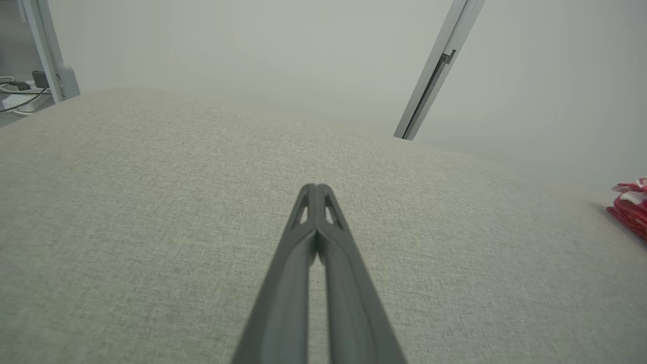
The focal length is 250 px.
**Question:** How much distance separates the camera from the surface at 453,70?
**Answer:** 25.0 inches

**Question:** From this vantage point, how far off is the surface at 131,252?
**Answer:** 6.5 inches

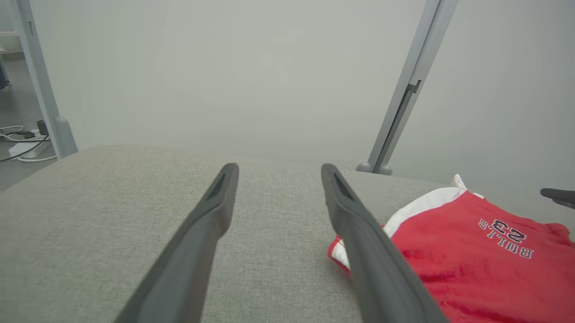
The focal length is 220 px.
**Question:** How much distance separates the camera from the surface at 508,227?
**Answer:** 10.2 inches

**Question:** From this vantage point, how far off is the surface at 519,143?
**Answer:** 24.9 inches

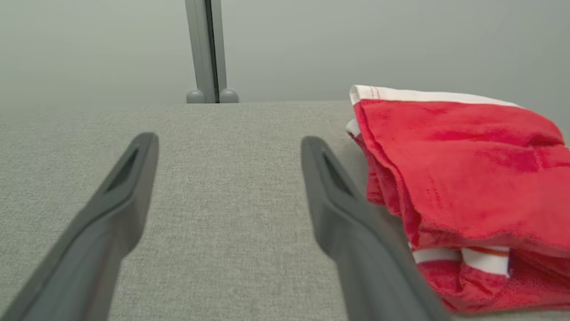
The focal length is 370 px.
**Question:** How much distance separates the camera from the surface at 8,91?
**Answer:** 28.1 inches

**Question:** From this vantage point, how far off is the surface at 252,203?
**Answer:** 11.5 inches

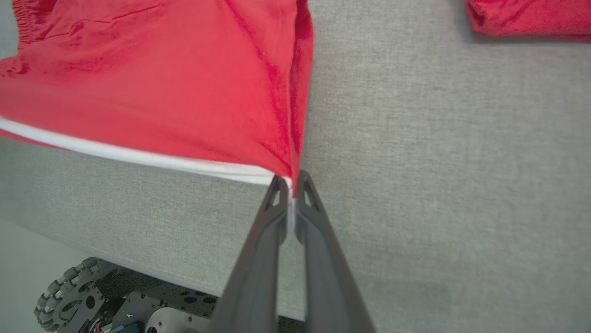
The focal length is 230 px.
**Question:** How much distance separates the camera from the surface at 197,192?
**Answer:** 6.7 inches

**Question:** From this vantage point, how far off is the surface at 192,185?
**Answer:** 6.7 inches

